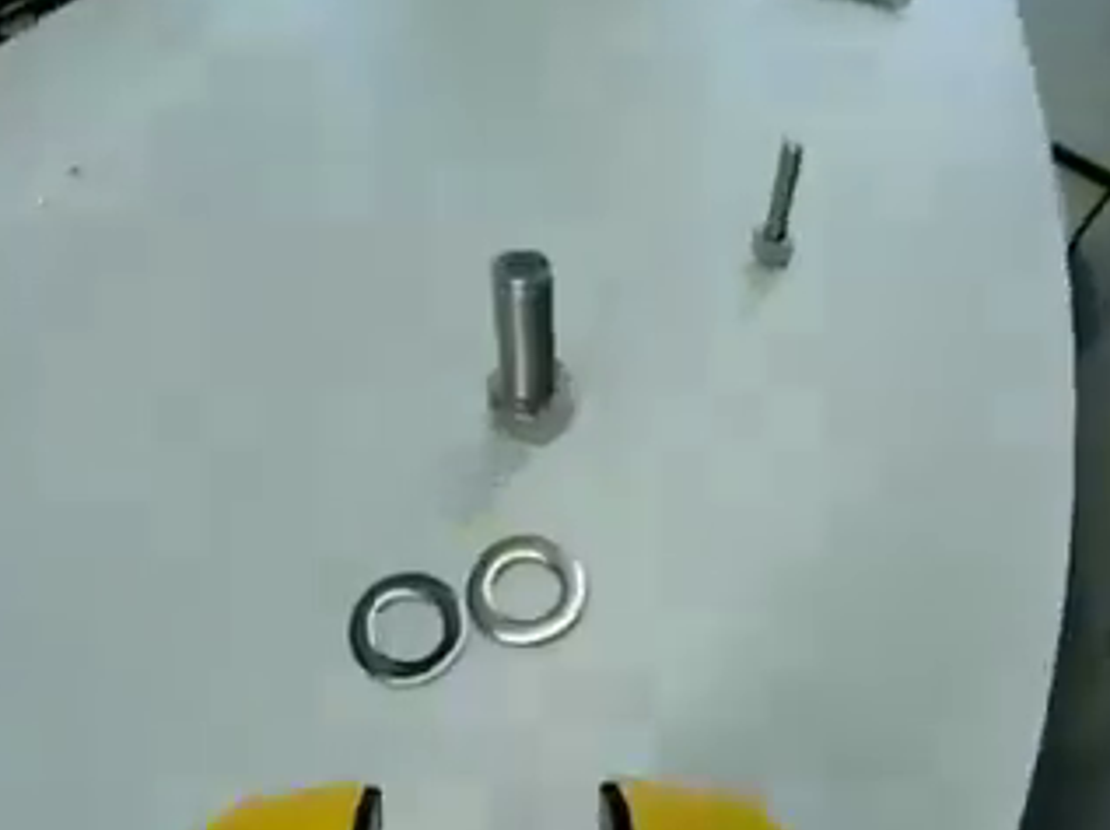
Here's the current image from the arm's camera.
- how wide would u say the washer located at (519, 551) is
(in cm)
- About 3.8 centimetres
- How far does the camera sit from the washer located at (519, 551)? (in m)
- About 0.240 metres
